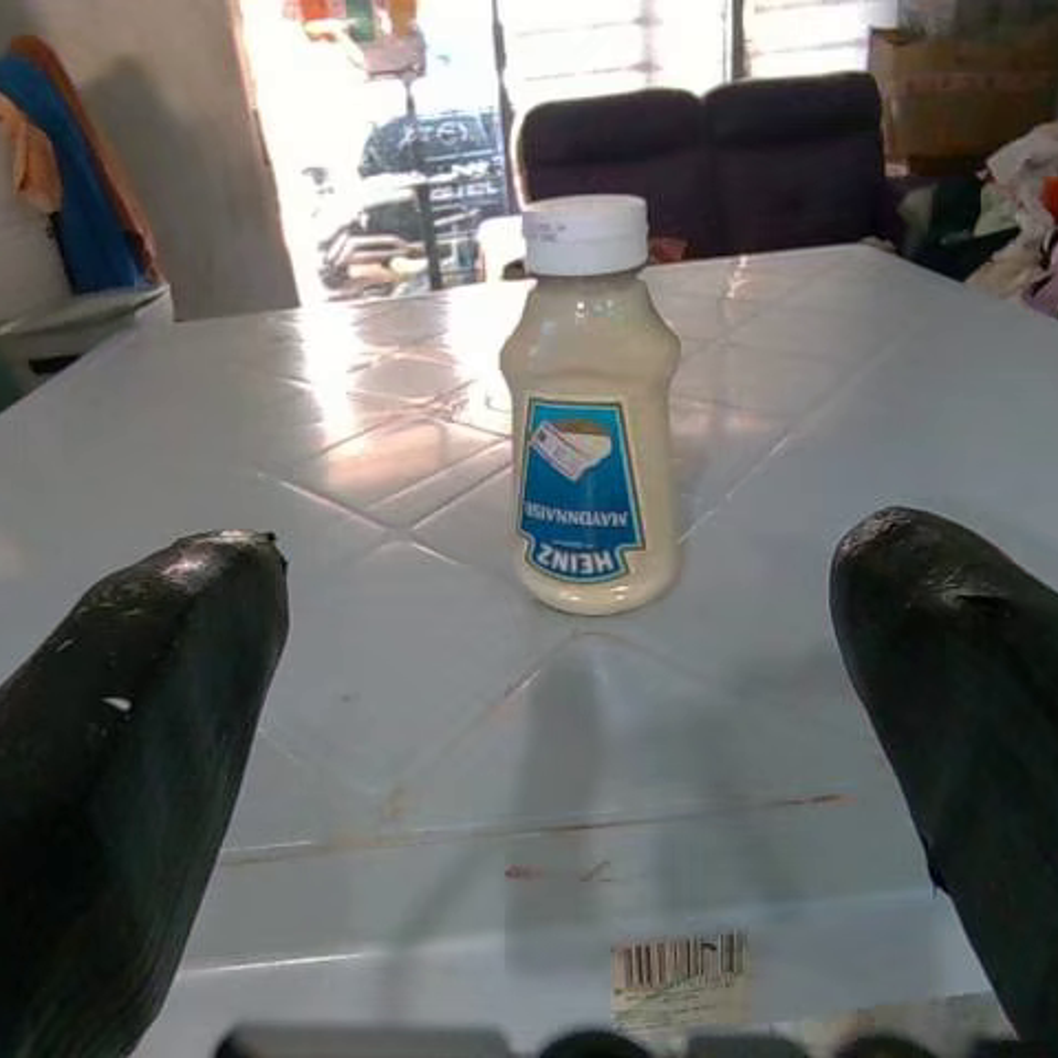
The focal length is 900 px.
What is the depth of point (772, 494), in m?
0.384
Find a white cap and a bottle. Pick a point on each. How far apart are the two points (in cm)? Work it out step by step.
White cap: at (580, 232), depth ~ 27.2 cm
Bottle: at (589, 353), depth ~ 28.0 cm
Gap across the image ~ 3.5 cm
Depth gap = 28.0 - 27.2 = 0.8 cm
Distance = sqrt(gap across the image**2 + depth gap**2) = sqrt(3.5**2 + 0.8**2) = 3.6 cm
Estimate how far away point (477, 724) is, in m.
0.262
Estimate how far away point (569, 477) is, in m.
0.294
